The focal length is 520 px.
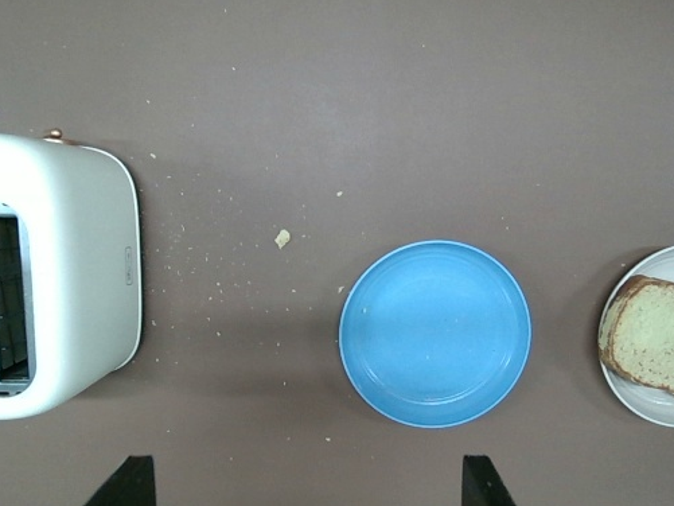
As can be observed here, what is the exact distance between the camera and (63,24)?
52.9 cm

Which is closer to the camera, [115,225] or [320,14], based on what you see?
[115,225]

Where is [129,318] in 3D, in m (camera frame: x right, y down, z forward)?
(-0.205, 0.065, 0.516)

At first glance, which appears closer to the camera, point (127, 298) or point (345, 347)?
point (127, 298)

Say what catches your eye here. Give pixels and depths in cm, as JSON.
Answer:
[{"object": "toaster", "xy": [71, 279], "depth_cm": 40.7}]

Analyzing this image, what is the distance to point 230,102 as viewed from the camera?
53.6cm

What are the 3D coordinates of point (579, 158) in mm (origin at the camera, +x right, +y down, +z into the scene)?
(252, -99, 540)

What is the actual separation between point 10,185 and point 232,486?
38.4 cm

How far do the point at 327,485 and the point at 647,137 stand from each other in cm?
50.6

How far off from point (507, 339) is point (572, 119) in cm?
23.8

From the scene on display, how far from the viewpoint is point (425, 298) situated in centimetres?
54.7

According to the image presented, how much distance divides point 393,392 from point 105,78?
441 mm

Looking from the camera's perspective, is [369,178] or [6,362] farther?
[369,178]

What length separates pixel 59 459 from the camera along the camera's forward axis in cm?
57.2

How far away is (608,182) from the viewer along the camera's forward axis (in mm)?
543

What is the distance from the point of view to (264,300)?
21.84 inches

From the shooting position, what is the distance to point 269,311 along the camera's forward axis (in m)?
0.556

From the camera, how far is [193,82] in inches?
21.04
